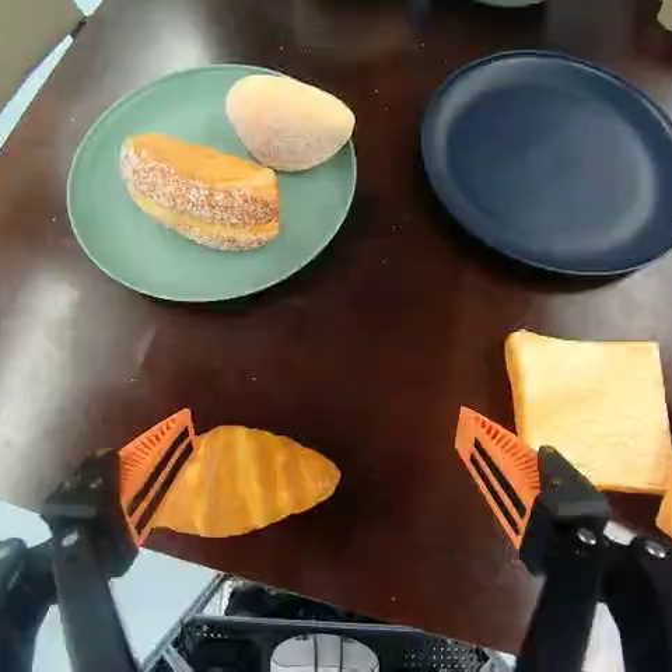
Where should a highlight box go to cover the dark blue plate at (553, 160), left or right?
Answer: right
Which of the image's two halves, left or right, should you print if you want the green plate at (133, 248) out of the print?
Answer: right
